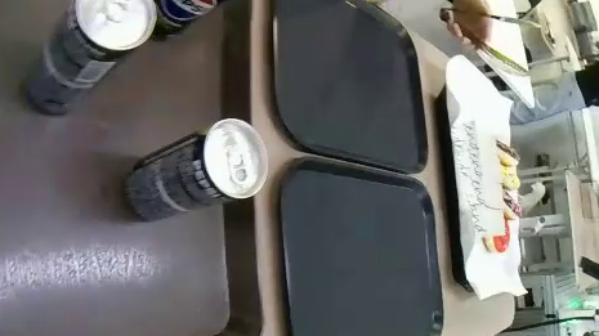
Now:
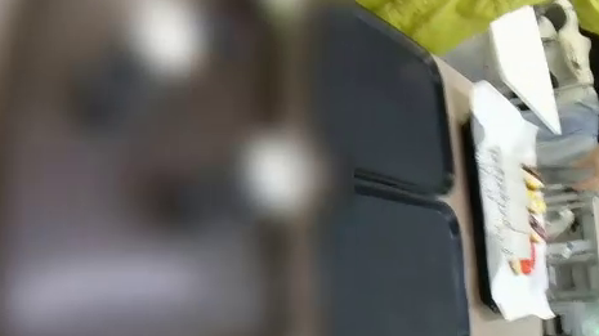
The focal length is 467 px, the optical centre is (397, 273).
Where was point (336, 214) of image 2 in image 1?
[305, 194]
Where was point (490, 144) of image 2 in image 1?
[465, 120]
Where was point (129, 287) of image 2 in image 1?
[87, 282]
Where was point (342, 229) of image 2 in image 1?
[310, 210]
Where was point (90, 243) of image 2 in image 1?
[45, 237]
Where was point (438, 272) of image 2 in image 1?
[410, 251]
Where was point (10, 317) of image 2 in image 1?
out of view
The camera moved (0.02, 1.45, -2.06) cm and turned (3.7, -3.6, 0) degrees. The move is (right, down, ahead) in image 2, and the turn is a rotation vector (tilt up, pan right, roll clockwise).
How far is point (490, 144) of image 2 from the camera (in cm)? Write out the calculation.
In image 1: (465, 120)
Lens distortion: too large to triangulate
Depth by eye ≈ 83.3 cm
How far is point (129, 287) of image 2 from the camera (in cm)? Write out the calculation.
In image 1: (87, 282)
Lens distortion: too large to triangulate
Depth by eye ≈ 32.9 cm
